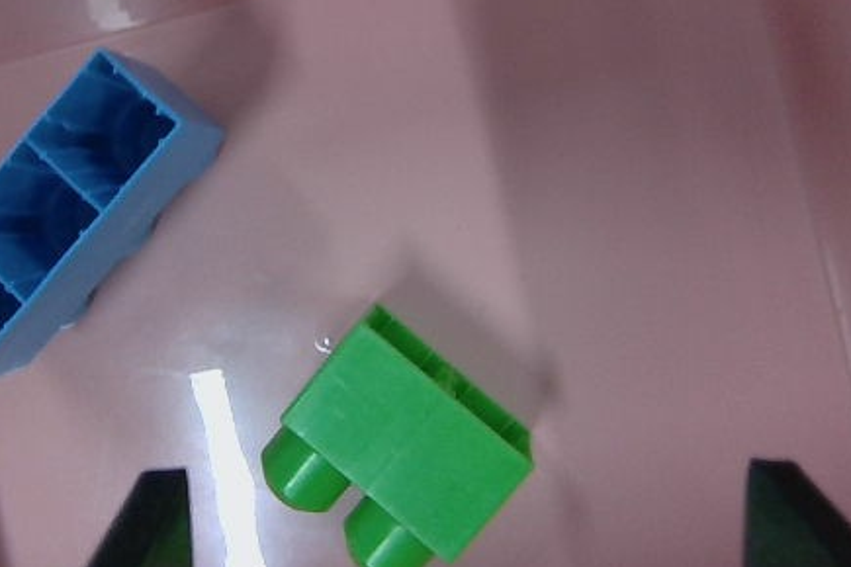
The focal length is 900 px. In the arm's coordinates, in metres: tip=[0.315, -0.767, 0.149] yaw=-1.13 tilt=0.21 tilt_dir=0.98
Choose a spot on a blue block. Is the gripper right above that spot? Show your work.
Blue block: at (51, 218)
Where the gripper would land: (481, 372)
Gap right in the image: about -0.130 m
Gap up in the image: about 0.052 m
Image right, in the arm's axes = (cos(yaw), sin(yaw)) = (cos(-1.13), sin(-1.13)) = (0.427, -0.904)
Image up, in the arm's axes = (-sin(yaw), cos(yaw)) = (0.904, 0.427)
Move = gap right * image right + gap up * image up = -0.130 * (0.427, -0.904) + 0.052 * (0.904, 0.427) = (-0.009, 0.140) m
Goal = tip + move = (0.315, -0.767) + (-0.009, 0.140) = (0.306, -0.627) m
Length of the move = sqrt((-0.009)^2 + 0.140^2) = 0.140 m
Lined up (within 0.02 m)? 0.140 >= 0.02, so no
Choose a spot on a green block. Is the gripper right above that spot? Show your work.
Green block: at (405, 448)
Where the gripper would land: (481, 372)
Gap right in the image: about -0.021 m
Gap up in the image: about -0.017 m
Image right, in the arm's axes = (cos(yaw), sin(yaw)) = (cos(-1.13), sin(-1.13)) = (0.427, -0.904)
Image up, in the arm's axes = (-sin(yaw), cos(yaw)) = (0.904, 0.427)
Move = gap right * image right + gap up * image up = -0.021 * (0.427, -0.904) + (-0.017) * (0.904, 0.427) = (-0.024, 0.012) m
Goal = tip + move = (0.315, -0.767) + (-0.024, 0.012) = (0.291, -0.755) m
Length of the move = sqrt((-0.024)^2 + 0.012^2) = 0.027 m
Lined up (within 0.02 m)? 0.027 >= 0.02, so no
